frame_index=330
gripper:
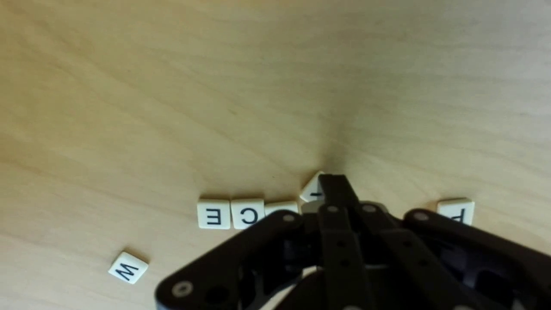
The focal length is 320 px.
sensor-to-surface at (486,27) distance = 14 cm
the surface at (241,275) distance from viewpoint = 9 cm
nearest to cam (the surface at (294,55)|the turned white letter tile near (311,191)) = the surface at (294,55)
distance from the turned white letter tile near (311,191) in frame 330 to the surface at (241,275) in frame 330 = 9 cm
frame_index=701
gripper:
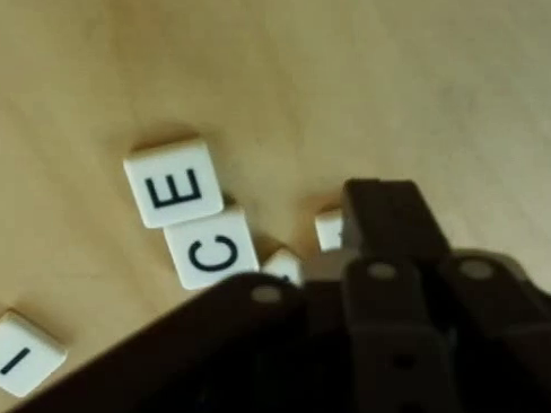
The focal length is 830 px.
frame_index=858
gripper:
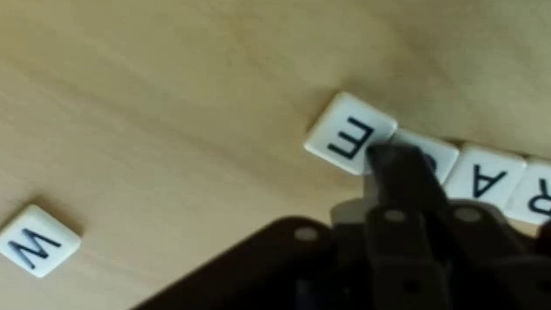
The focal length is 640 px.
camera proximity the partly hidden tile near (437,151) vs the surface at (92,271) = the partly hidden tile near (437,151)
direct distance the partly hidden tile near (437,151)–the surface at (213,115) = 6 cm
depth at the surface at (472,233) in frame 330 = 11 cm
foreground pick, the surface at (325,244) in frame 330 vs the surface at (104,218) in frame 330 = the surface at (325,244) in frame 330
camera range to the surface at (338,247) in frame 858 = 13 cm
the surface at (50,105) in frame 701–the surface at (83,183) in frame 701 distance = 2 cm
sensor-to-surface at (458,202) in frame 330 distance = 18 cm
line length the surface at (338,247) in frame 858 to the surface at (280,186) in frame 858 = 6 cm
